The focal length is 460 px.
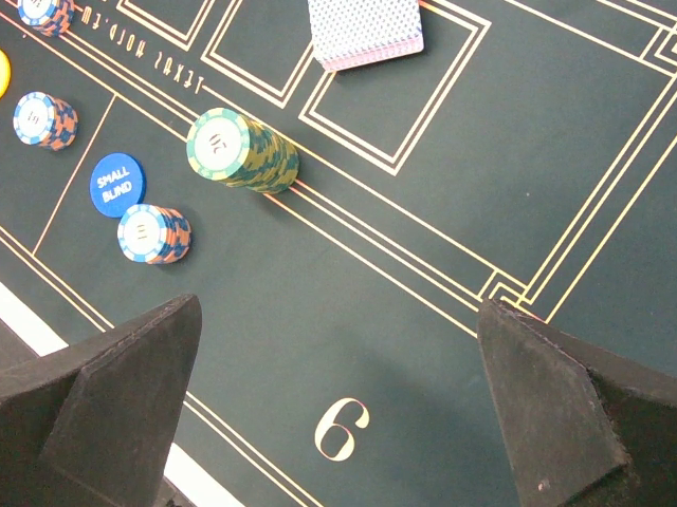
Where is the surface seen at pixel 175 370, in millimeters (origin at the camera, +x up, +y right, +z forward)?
(-33, -46, 130)

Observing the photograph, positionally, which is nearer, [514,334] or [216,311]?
[514,334]

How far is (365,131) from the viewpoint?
0.295 meters

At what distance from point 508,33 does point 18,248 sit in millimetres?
405

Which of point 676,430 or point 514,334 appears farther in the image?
point 514,334

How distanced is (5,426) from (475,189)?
0.829 ft

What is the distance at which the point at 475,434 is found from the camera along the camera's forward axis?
270mm

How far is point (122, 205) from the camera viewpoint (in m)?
0.346

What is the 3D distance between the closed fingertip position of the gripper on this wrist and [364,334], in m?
0.148

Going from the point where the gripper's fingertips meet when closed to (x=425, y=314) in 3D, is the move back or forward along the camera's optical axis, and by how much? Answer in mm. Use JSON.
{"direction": "forward", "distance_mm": 131}

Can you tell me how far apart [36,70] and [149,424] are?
0.388m

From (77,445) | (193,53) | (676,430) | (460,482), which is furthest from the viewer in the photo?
(193,53)

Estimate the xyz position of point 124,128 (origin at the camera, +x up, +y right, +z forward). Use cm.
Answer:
(9.6, -16.4, 35.2)

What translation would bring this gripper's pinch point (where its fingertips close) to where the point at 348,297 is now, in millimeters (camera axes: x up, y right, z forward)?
(-10, 7, 146)

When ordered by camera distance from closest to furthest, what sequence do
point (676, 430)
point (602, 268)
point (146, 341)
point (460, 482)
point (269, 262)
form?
point (676, 430)
point (146, 341)
point (602, 268)
point (460, 482)
point (269, 262)

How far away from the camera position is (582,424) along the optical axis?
85 mm

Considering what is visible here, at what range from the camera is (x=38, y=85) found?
0.379 metres

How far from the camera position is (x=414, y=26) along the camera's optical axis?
0.257 meters

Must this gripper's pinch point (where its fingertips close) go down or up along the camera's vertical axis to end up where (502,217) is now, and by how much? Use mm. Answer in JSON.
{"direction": "up", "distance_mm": 39}

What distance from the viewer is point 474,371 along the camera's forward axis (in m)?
0.271

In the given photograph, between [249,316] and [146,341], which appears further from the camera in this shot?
[249,316]

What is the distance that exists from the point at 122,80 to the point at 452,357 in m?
0.316

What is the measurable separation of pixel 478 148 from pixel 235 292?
18.6cm

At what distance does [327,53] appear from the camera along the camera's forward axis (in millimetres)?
273

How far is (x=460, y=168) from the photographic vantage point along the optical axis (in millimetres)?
276

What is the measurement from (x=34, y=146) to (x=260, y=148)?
21.6 centimetres

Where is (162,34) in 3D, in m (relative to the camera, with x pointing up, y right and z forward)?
(0.164, -0.132, 0.343)
